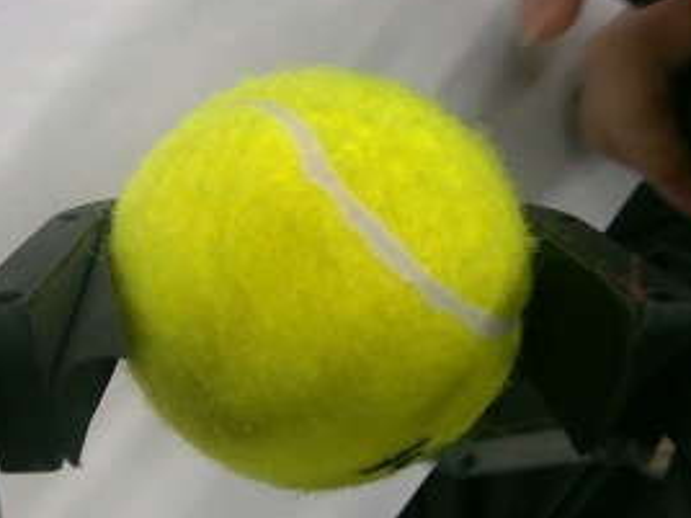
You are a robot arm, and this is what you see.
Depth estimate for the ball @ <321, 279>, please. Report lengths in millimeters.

about 71 mm

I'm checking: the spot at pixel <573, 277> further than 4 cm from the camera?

yes

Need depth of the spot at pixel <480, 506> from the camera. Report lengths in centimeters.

about 26.8 cm

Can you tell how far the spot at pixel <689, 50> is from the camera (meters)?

about 0.173 m

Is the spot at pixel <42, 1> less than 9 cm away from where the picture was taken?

no

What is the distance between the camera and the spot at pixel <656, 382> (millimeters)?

about 80 mm

